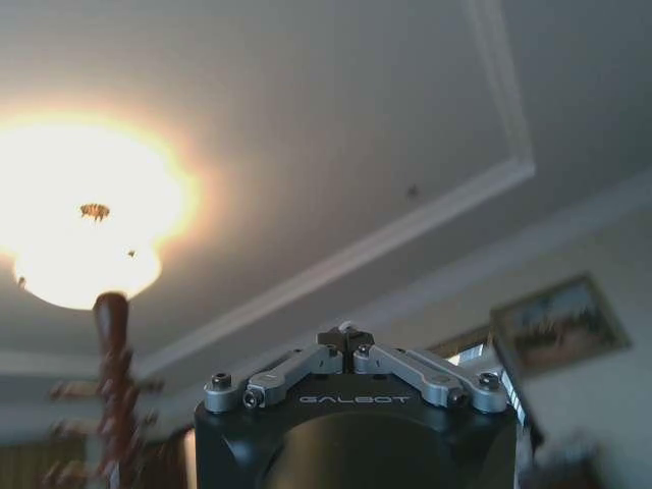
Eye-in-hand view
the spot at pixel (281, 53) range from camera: 154.6 cm
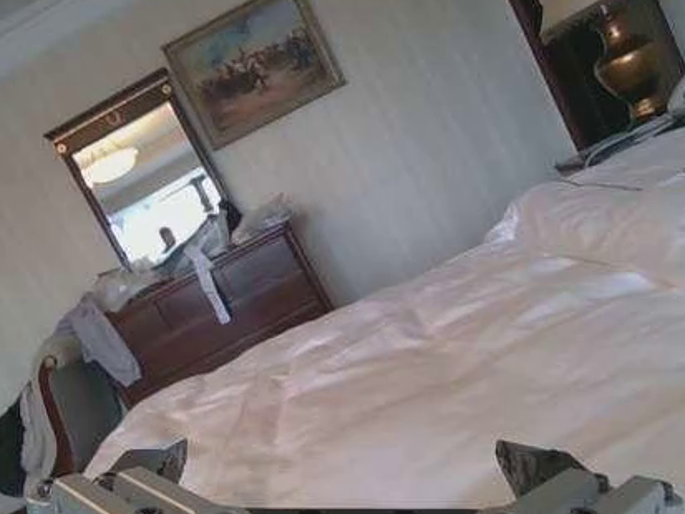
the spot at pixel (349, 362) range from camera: 115.3 cm
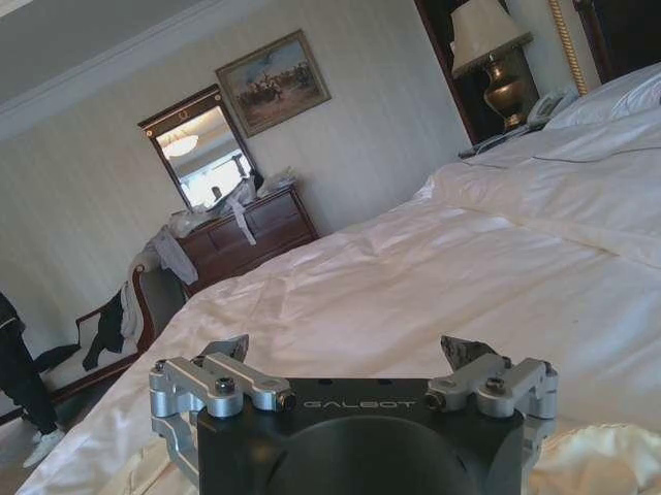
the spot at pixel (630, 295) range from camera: 41.1 cm
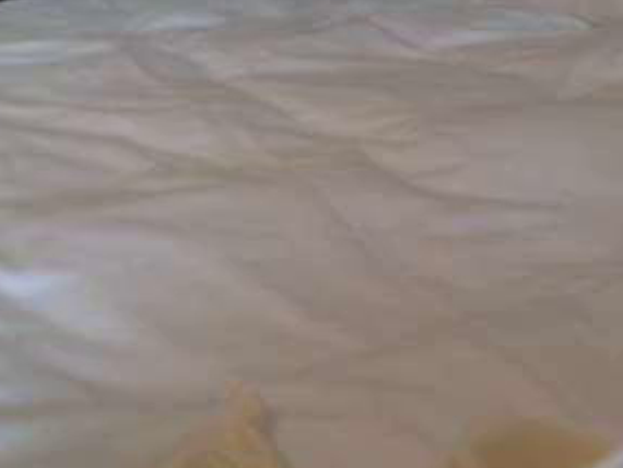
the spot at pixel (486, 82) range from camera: 95.4 cm
